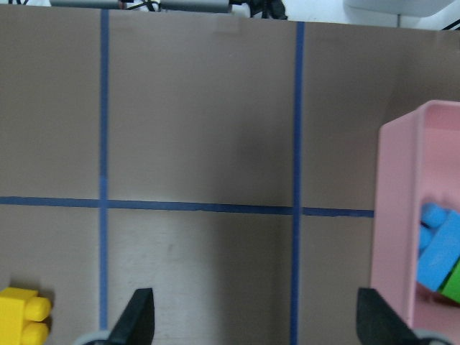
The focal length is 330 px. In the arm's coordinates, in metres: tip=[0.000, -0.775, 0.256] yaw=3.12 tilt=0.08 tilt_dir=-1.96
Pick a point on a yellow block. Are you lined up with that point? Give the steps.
Yellow block: at (23, 309)
Going straight down, the gripper lands at: (236, 213)
Error right in the image: about -0.248 m
Error up in the image: about -0.103 m
Image right, in the arm's axes = (cos(yaw), sin(yaw)) = (cos(3.12), sin(3.12)) = (-1.000, 0.022)
Image up, in the arm's axes = (-sin(yaw), cos(yaw)) = (-0.022, -1.000)
Move = error right * image right + error up * image up = -0.248 * (-1.000, 0.022) + (-0.103) * (-0.022, -1.000) = (0.250, 0.098) m
New position = tip + move = (0.000, -0.775) + (0.250, 0.098) = (0.250, -0.677) m
Distance to move = sqrt(0.250^2 + 0.098^2) = 0.269 m
Lined up (within 0.02 m)? 0.269 >= 0.02, so no
